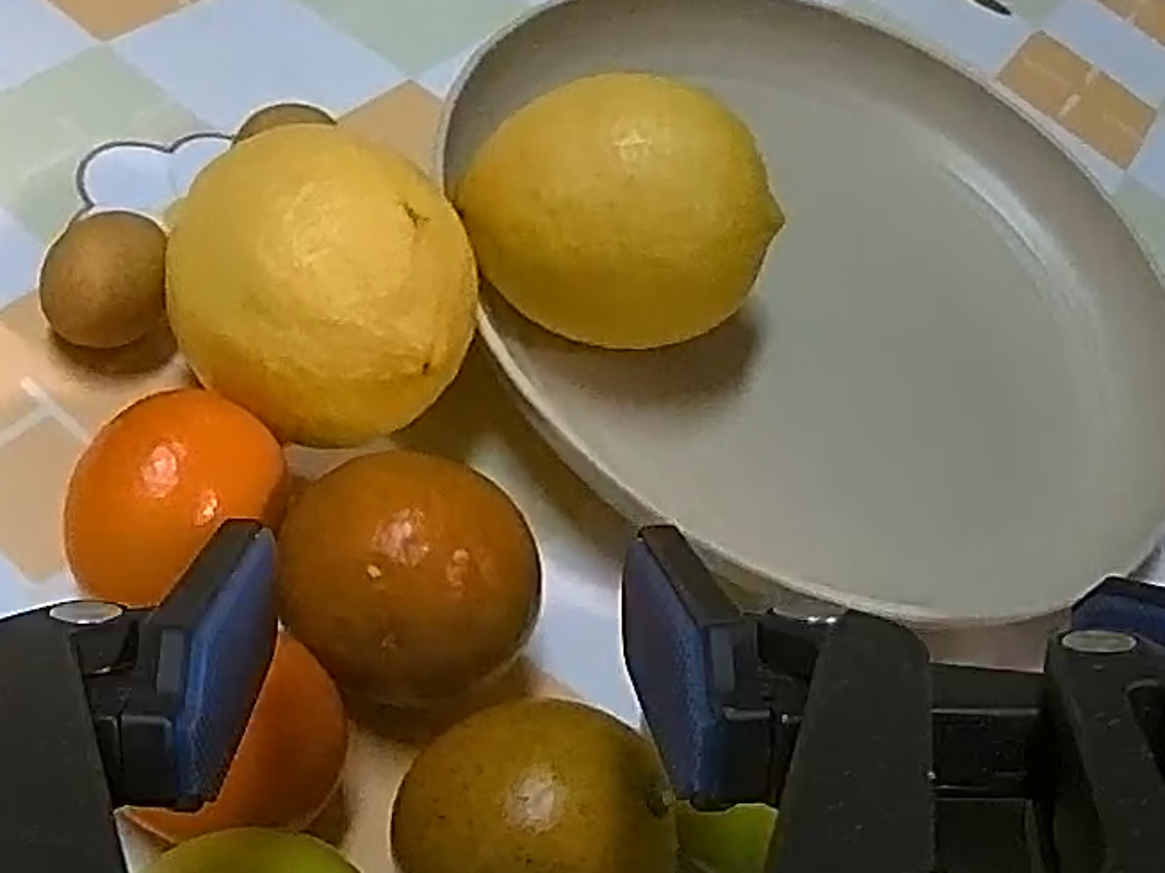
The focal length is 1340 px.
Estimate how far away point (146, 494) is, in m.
0.210
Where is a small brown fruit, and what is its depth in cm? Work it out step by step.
Pixel: (102, 277)
Endpoints: (99, 350), (104, 211)
Apparent size = sqrt((104 - 99)**2 + (350 - 211)**2) = 139 px
Physical size ~ 2.7 cm
Depth = focal length * physical size / apparent size = 1340 * 2.7 / 139 = 26.0 cm
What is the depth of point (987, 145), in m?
0.355
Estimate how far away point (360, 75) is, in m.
0.343
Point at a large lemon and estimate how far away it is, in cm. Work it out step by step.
Pixel: (319, 268)
Endpoints: (187, 192), (453, 373)
Apparent size = sqrt((453 - 187)**2 + (373 - 192)**2) = 322 px
Physical size ~ 5.8 cm
Depth = focal length * physical size / apparent size = 1340 * 5.8 / 322 = 24.1 cm
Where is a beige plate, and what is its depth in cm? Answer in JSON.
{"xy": [943, 421], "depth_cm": 29.4}
